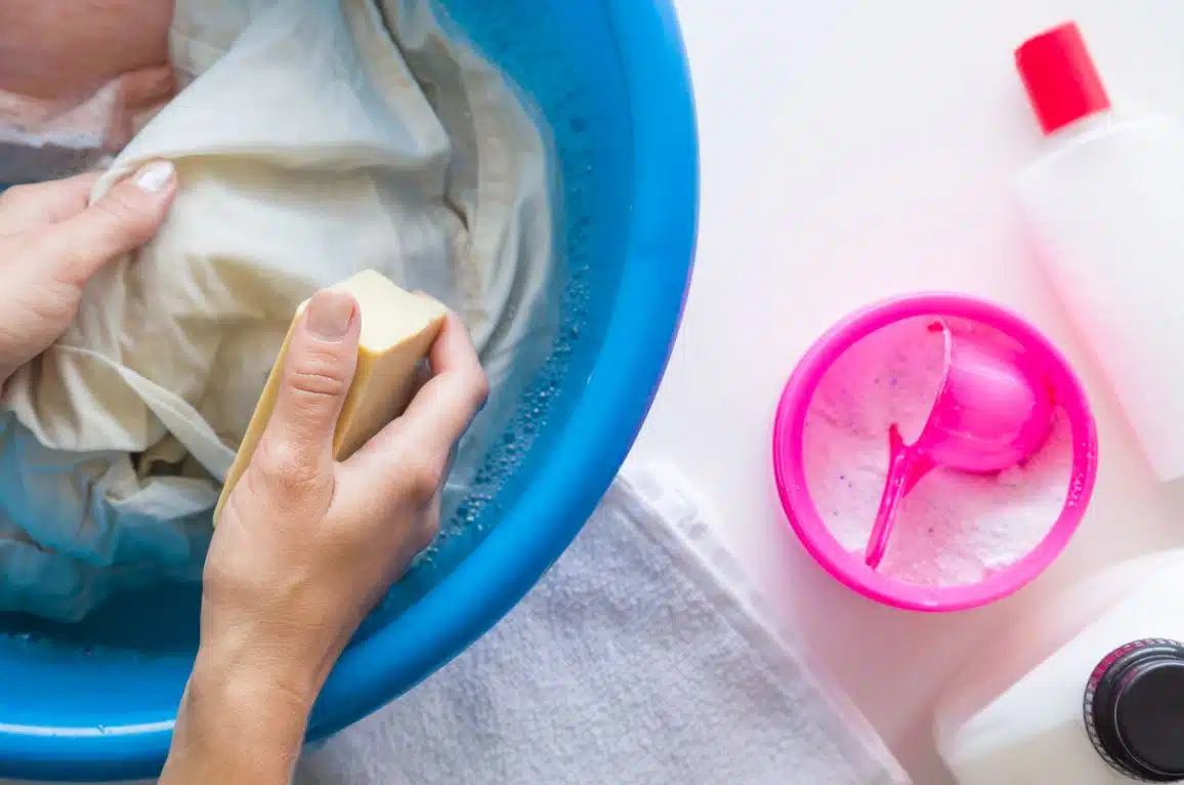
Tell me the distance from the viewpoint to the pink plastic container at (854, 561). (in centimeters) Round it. 59cm
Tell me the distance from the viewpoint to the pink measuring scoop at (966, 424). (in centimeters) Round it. 61cm
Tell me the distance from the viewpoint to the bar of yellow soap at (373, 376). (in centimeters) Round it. 50cm
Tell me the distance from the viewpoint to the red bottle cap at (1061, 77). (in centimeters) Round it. 61cm
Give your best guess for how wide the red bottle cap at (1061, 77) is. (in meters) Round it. 0.03m
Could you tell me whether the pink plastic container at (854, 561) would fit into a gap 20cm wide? Yes
